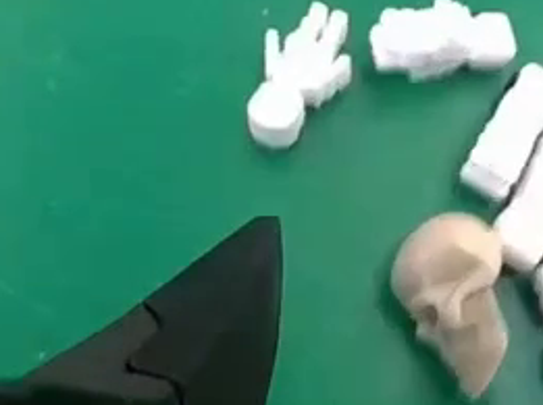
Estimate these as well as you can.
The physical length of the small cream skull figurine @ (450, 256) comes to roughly 3.1 cm.
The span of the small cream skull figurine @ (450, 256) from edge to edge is 1.7 cm.
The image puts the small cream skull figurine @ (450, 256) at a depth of 13.2 cm.
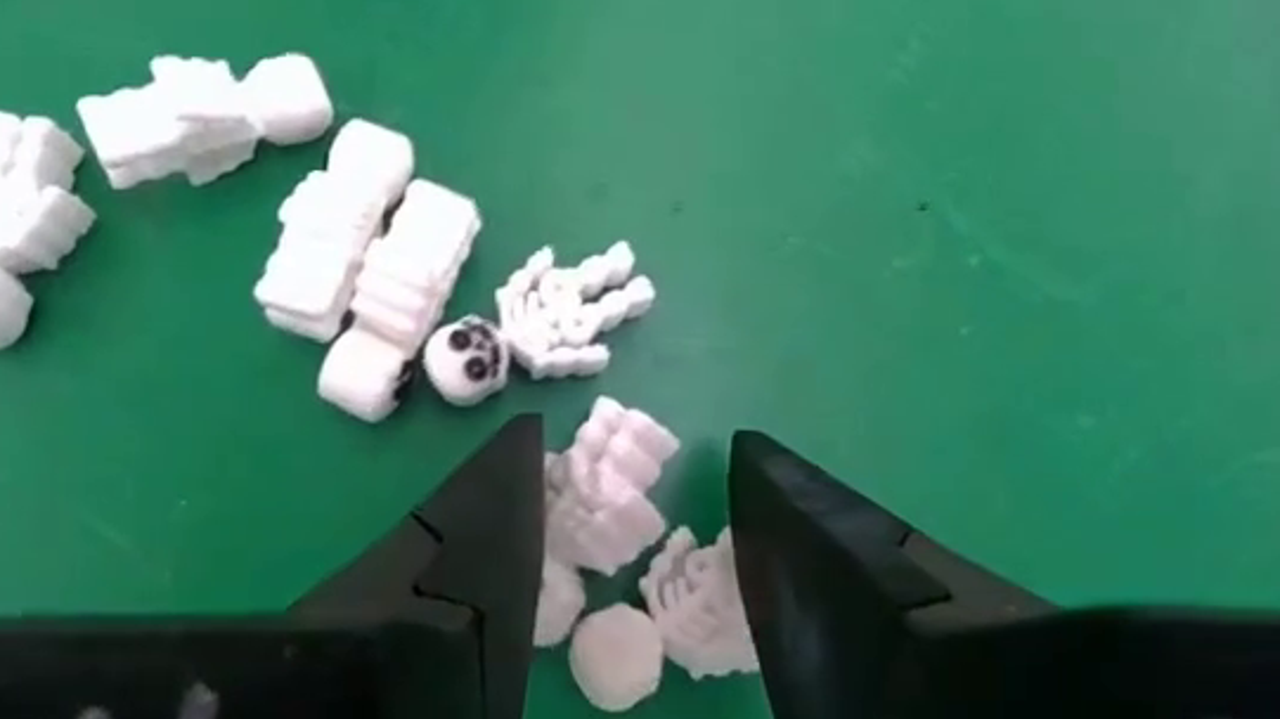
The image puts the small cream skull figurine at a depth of 10.0 cm.
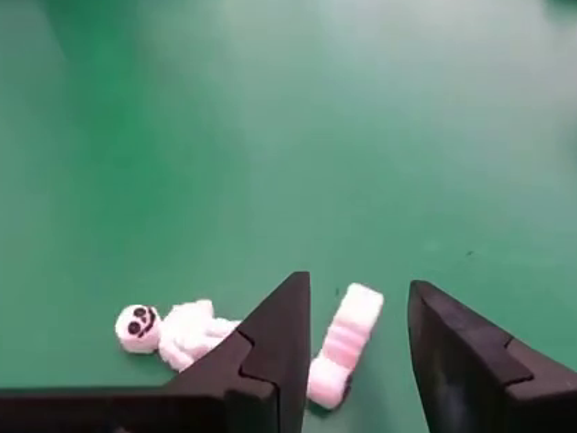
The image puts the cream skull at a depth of 12.4 cm.
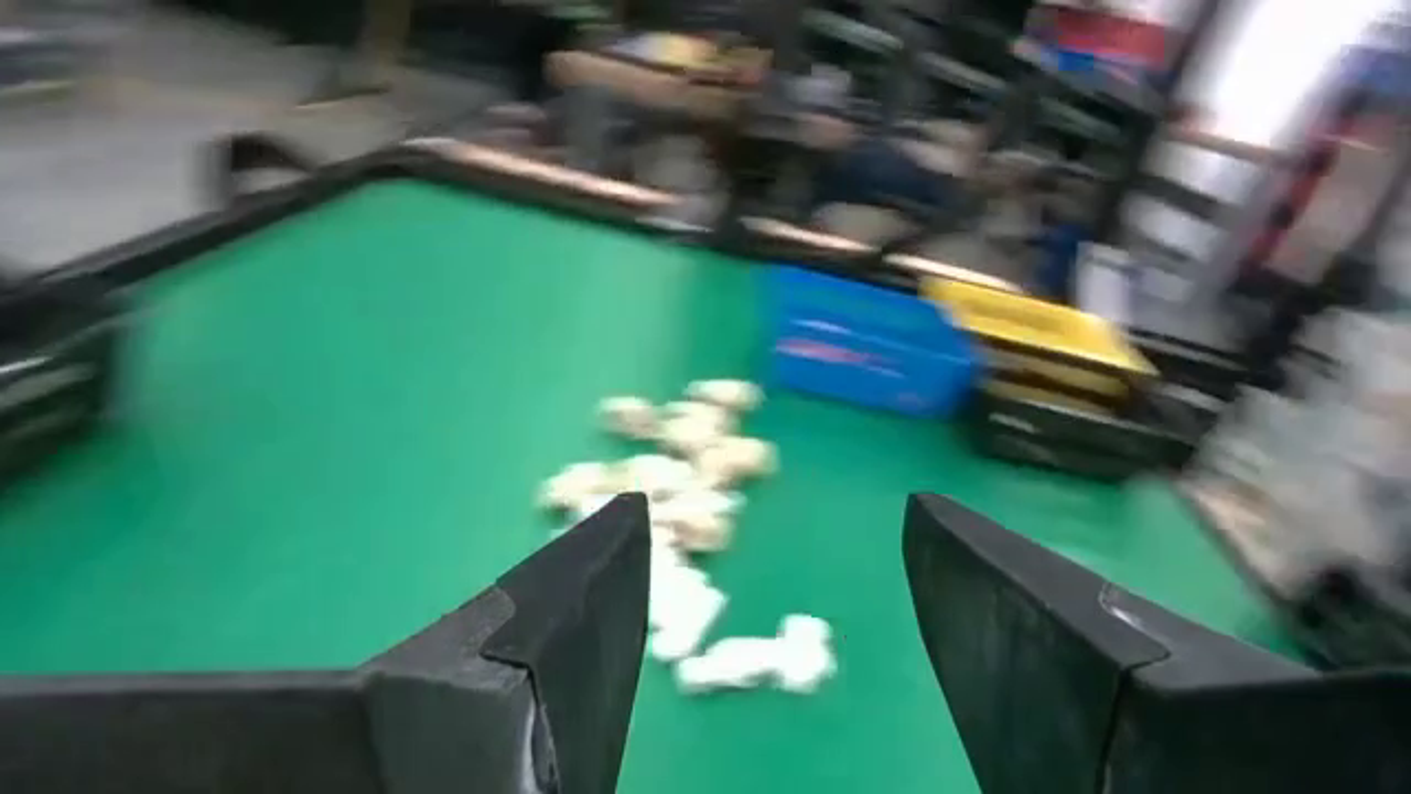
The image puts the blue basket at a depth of 49.7 cm.
